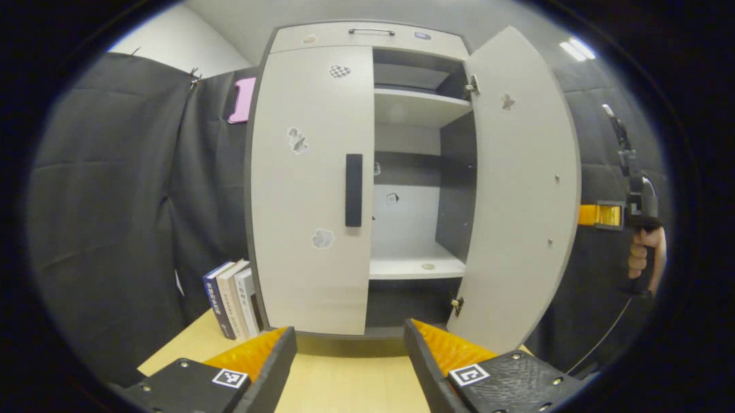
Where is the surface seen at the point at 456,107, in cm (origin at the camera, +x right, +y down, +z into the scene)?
(24.1, -29.8, 48.5)

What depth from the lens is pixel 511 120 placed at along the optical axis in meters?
0.295

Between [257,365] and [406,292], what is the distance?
0.721 meters

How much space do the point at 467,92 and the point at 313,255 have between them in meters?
0.596

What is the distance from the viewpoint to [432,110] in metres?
0.530

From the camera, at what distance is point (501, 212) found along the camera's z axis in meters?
0.360

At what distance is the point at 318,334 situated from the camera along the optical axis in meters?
0.475

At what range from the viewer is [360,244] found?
1.467ft

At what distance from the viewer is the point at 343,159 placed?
1.395 ft

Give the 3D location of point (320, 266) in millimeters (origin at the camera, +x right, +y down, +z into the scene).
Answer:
(-101, 149, 449)

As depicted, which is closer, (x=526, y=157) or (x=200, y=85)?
(x=526, y=157)

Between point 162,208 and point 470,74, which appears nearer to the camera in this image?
point 470,74

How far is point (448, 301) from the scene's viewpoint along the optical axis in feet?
1.841

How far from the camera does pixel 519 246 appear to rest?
294 millimetres

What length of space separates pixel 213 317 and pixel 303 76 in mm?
956

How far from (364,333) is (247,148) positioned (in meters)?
0.598

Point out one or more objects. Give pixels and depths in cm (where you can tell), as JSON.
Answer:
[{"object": "shoe cabinet", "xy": [348, 176], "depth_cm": 39.4}, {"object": "table", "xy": [348, 397]}]

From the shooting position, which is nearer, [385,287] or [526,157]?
[526,157]
